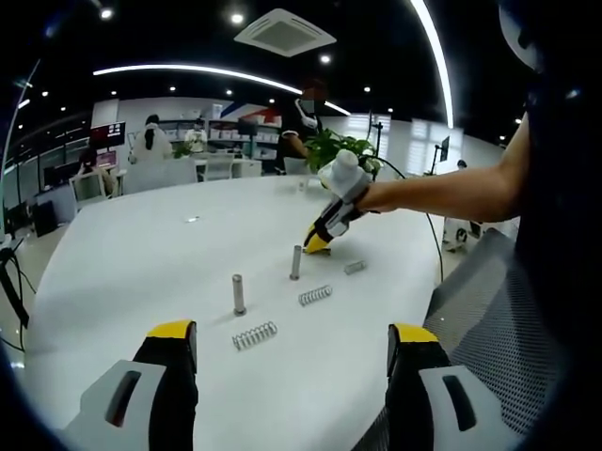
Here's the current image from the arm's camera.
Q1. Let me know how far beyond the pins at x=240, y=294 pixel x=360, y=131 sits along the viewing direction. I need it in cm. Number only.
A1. 440.8

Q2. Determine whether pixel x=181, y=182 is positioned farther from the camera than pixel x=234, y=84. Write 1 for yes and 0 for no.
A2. 0

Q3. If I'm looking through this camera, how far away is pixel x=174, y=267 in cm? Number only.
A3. 30.2

